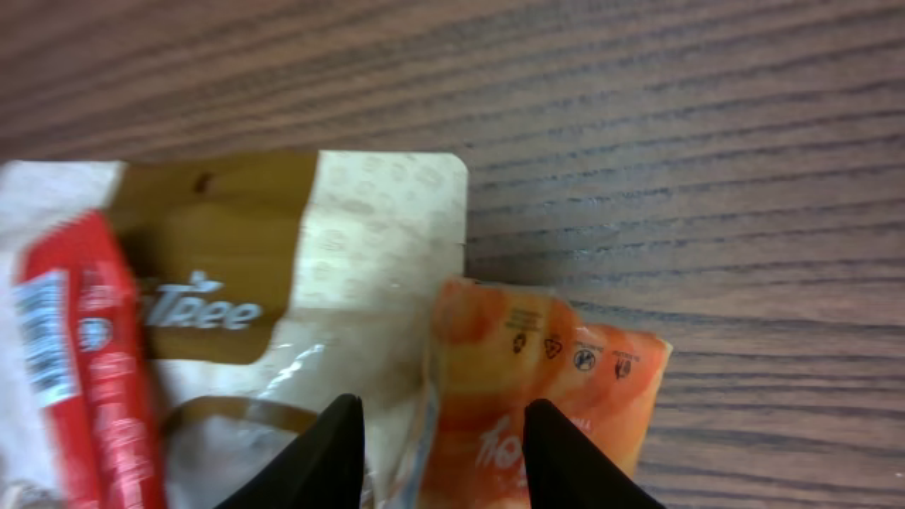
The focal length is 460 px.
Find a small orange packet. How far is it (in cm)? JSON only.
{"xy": [519, 352], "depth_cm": 9.5}
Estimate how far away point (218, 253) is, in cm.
12.5
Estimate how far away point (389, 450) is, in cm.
12.5
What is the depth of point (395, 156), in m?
0.136
